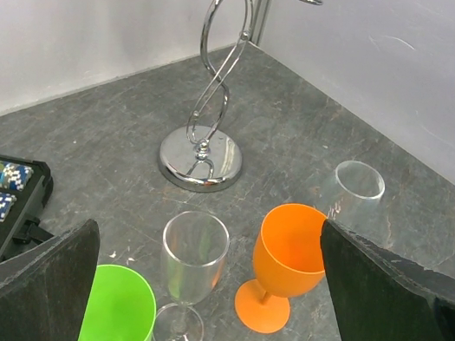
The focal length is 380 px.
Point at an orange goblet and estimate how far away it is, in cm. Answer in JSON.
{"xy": [299, 277], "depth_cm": 35.0}
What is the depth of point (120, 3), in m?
0.704
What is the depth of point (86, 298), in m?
0.131
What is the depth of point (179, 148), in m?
0.639
